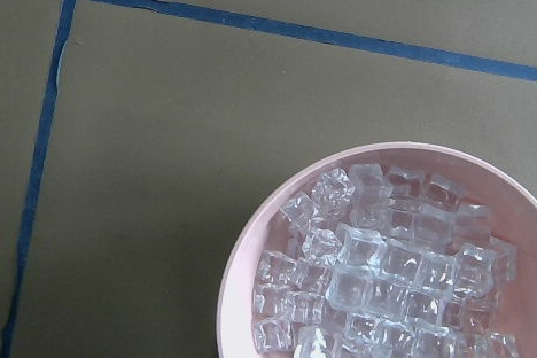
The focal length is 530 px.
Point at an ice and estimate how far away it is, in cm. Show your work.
Position in the image: (271, 333)
Edges: (254, 336), (290, 333)
Apparent span = √((290 − 254)² + (336 − 333)²) = 36 px
Physical span ≈ 2.3 cm
Distance = focal length × physical span / apparent span = 530 × 2.3 / 36 = 33.9 cm
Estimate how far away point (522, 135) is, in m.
0.381
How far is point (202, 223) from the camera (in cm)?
38.9
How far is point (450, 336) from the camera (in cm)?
33.5
